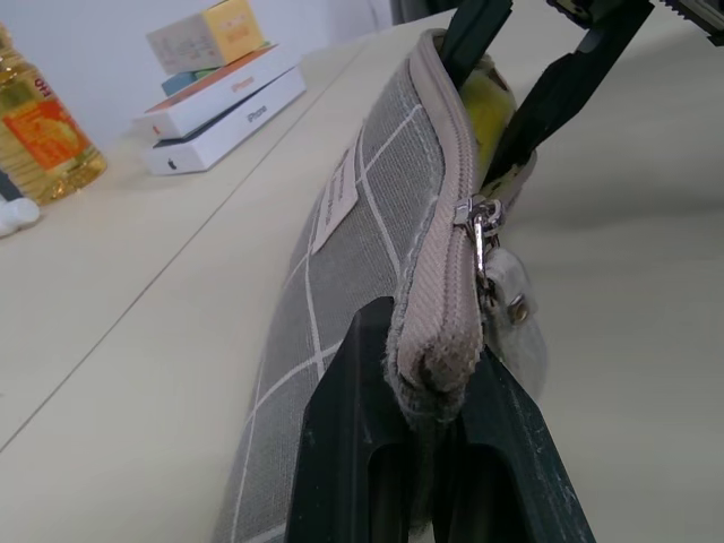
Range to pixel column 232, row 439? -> 16.5 centimetres
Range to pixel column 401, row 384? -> 6.1 centimetres
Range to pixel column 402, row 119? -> 13.1 centimetres
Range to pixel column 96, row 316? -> 27.8 centimetres
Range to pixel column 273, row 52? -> 49.1 centimetres
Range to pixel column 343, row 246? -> 14.2 centimetres
